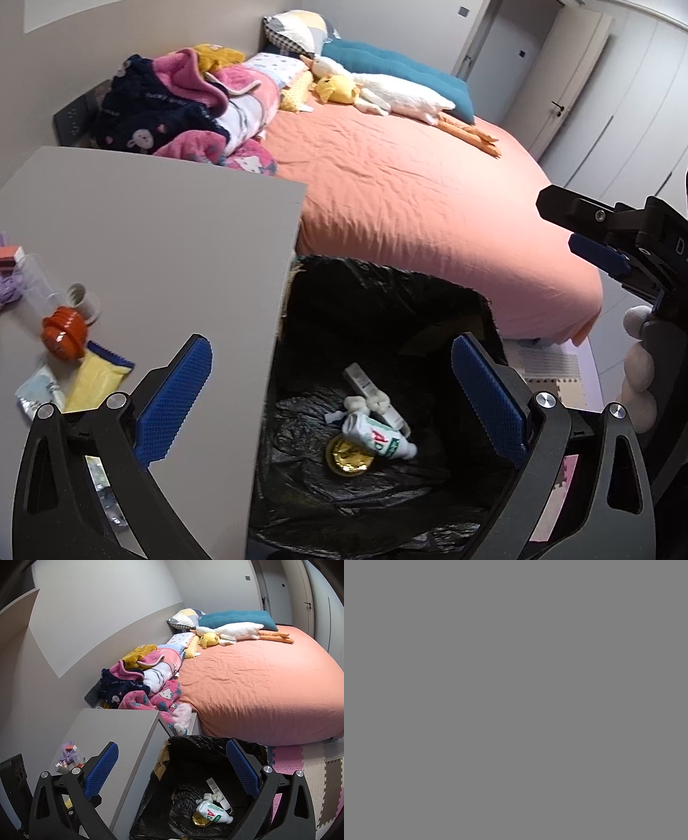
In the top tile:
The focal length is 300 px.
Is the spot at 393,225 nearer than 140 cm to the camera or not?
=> yes
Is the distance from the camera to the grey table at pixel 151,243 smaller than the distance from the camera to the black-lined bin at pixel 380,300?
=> yes
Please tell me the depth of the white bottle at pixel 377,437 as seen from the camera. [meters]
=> About 0.413 m.
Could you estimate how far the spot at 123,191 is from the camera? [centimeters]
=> Its depth is about 26.4 cm.
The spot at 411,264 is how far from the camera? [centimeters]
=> The camera is 85.2 cm from the spot at 411,264.
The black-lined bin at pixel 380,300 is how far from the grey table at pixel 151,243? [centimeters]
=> I get 32.5 cm.
